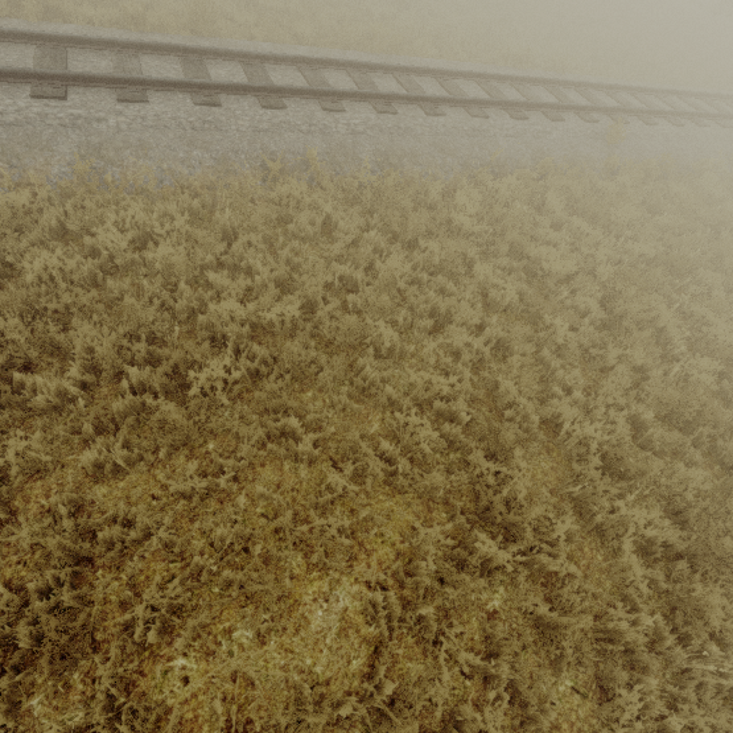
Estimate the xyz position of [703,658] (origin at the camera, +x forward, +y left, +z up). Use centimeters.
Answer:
(440, -363, -315)

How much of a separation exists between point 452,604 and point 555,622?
3.45 ft

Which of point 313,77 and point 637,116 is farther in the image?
point 637,116

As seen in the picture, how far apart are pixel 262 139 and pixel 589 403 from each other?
23.7 ft

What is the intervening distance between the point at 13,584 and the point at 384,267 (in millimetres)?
5519

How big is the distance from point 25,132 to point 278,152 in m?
3.81

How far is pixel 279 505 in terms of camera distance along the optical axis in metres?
4.57

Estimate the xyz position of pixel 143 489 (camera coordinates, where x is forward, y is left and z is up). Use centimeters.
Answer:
(441, 231, -128)

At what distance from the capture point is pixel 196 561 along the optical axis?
390 cm

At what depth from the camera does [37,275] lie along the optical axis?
524cm

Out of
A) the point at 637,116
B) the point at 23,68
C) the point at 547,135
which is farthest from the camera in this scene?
the point at 637,116

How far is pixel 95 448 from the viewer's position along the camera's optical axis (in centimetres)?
425

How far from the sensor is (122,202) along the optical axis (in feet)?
20.8

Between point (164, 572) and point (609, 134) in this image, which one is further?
point (609, 134)

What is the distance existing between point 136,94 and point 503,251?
23.1 ft

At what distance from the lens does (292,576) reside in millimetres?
4175

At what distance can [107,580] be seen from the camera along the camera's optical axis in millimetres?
3800

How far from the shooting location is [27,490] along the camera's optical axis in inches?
166

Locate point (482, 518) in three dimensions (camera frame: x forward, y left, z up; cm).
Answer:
(482, -135, -176)

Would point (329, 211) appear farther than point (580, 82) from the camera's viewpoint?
No

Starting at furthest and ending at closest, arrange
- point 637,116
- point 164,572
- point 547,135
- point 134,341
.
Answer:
1. point 637,116
2. point 547,135
3. point 134,341
4. point 164,572

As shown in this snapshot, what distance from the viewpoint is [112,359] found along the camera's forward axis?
4933 mm

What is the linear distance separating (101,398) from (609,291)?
8.00m
